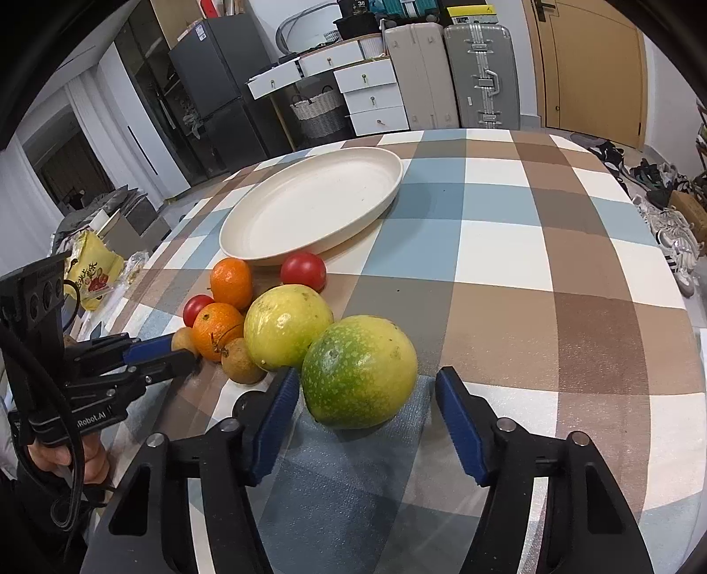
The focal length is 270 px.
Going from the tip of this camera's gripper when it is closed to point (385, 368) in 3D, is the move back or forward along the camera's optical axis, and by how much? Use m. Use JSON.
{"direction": "back", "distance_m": 0.035}

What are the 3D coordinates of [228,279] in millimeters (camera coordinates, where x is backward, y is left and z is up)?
(-175, 99, 18)

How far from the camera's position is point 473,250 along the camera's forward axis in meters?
0.176

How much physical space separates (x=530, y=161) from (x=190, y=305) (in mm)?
369

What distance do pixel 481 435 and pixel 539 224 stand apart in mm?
178

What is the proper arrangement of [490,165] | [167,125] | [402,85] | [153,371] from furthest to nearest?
[167,125]
[402,85]
[490,165]
[153,371]

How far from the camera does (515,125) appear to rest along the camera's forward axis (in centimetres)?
109.3

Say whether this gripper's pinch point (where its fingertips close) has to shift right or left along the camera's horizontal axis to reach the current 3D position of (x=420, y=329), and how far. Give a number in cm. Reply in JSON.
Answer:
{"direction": "right", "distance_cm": 2.9}

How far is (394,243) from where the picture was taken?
0.662 feet

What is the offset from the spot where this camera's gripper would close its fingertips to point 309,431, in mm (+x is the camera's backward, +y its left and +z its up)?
(0, 31, -30)

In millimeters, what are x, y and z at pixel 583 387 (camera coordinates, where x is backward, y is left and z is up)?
(-100, -111, -42)

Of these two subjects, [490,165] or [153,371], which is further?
[490,165]

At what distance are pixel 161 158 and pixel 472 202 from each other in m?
3.473

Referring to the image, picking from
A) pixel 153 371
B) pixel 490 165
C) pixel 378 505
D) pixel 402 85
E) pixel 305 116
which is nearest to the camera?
pixel 378 505

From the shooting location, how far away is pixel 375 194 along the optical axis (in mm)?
245

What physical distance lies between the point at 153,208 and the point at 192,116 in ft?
3.547

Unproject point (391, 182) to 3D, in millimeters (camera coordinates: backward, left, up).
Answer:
(-242, -24, 119)

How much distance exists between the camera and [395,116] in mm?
1350

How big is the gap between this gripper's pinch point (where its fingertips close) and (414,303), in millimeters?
57

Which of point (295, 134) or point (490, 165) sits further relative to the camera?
point (295, 134)

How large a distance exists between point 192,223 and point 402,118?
1471 millimetres

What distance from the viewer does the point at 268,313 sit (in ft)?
0.394

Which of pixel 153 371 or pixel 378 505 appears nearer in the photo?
pixel 378 505

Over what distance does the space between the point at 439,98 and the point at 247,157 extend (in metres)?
1.586

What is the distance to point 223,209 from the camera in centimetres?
37.0

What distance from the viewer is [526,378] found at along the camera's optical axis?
115 millimetres

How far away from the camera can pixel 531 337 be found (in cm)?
12.7
